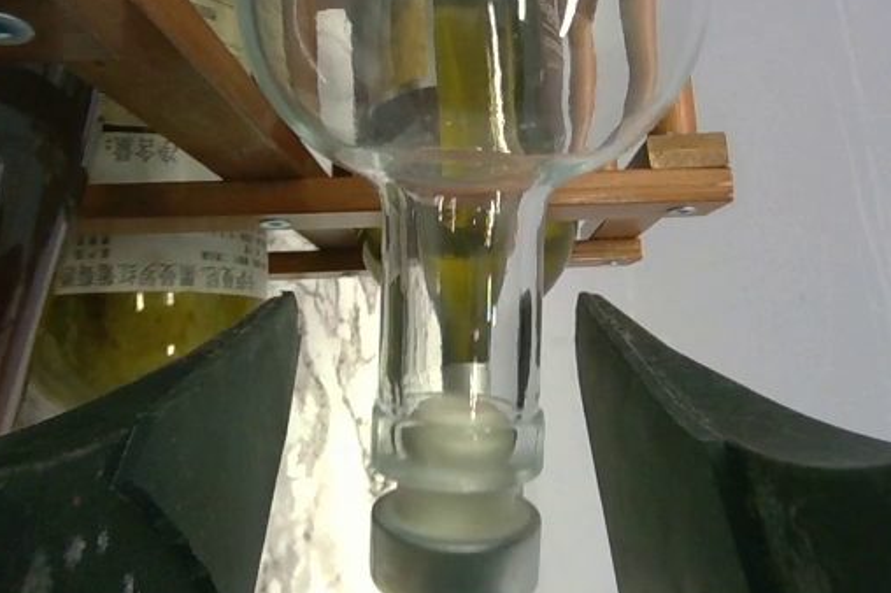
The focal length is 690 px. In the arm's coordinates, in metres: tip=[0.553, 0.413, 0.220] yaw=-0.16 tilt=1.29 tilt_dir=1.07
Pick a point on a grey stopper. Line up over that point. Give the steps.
Grey stopper: pixel (453, 553)
Where the gripper would land: (434, 311)
Offset right in the image ≈ -0.012 m, ignoring height (the point only appears right of the landing spot because of the viewpoint)
Offset up in the image ≈ -0.045 m
Image right, in the arm's axes = (cos(yaw), sin(yaw)) = (cos(-0.16), sin(-0.16)) = (0.987, -0.159)
Image up, in the arm's axes = (-sin(yaw), cos(yaw)) = (0.159, 0.987)
Move = offset right × image right + offset up × image up = -0.012 × (0.987, -0.159) + (-0.045) × (0.159, 0.987) = (-0.019, -0.043) m
Goal = tip + move = (0.553, 0.413) + (-0.019, -0.043) = (0.534, 0.370) m
Distance to move = √((-0.019)² + (-0.043)²) = 0.047 m
Lined up already (within 0.02 m)? 0.047 ≥ 0.02, so no
